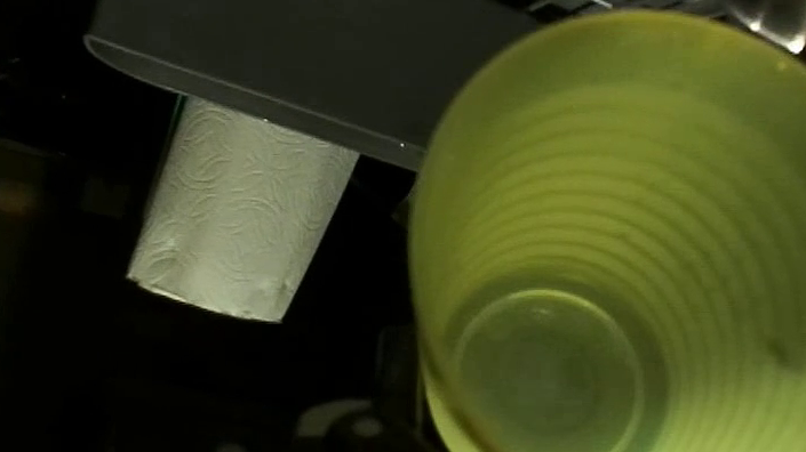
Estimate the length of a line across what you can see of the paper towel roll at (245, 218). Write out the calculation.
Physical size ≈ 13.0 cm
Endpoints: (155, 187), (317, 244)
Size in pixels = √((317 - 155)² + (244 - 187)²) = 172 px
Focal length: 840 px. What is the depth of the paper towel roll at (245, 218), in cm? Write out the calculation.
Distance = focal length · physical size / size in pixels = 840 · 13.0 / 172 = 63.5 cm
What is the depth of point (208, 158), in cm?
61.5
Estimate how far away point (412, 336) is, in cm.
15.2
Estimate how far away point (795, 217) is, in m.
0.162
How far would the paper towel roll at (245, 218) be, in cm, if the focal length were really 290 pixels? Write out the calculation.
Distance = focal length · physical size / size in pixels = 290 · 13.0 / 172 = 21.9 cm
